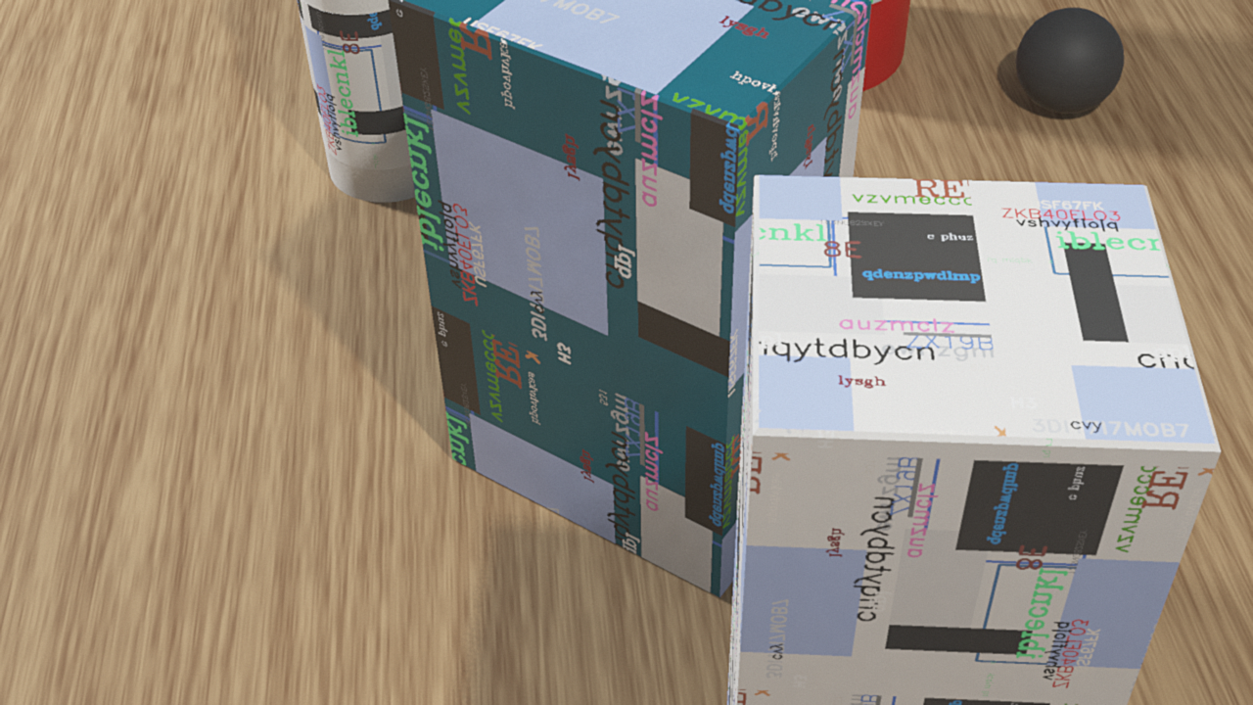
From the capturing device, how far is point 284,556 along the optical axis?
1.498 feet

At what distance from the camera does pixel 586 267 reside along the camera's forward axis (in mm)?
386

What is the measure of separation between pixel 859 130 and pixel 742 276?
25.5 cm

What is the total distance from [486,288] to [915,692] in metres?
0.19

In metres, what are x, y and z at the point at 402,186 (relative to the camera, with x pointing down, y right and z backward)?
(-0.060, -0.081, -0.570)

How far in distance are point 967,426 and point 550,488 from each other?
244mm

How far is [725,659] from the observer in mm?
428

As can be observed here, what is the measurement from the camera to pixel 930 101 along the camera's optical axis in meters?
0.61

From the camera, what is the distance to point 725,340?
373 mm

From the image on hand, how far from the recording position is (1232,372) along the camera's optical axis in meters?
0.50

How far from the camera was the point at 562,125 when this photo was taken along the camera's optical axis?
1.181 ft

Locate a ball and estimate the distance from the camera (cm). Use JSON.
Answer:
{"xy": [1070, 60], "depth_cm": 57.7}

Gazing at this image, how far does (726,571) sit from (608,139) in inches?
5.59

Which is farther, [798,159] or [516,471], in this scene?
[516,471]

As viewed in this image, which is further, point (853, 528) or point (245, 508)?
point (245, 508)

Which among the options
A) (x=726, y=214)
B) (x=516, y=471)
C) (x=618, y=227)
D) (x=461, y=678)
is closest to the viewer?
(x=726, y=214)

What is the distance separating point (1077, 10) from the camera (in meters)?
0.59

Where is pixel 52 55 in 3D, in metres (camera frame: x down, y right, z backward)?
(-0.123, -0.237, -0.646)
